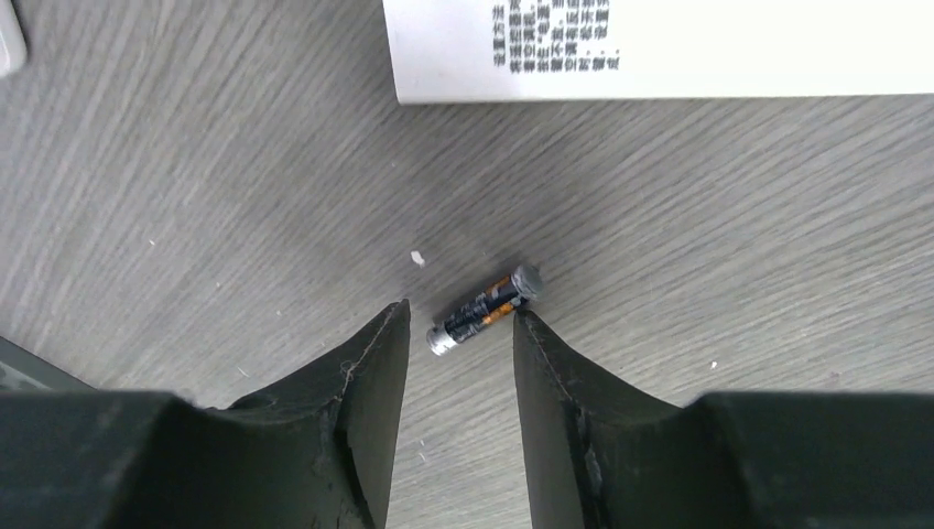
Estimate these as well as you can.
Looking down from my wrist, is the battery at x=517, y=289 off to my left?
nope
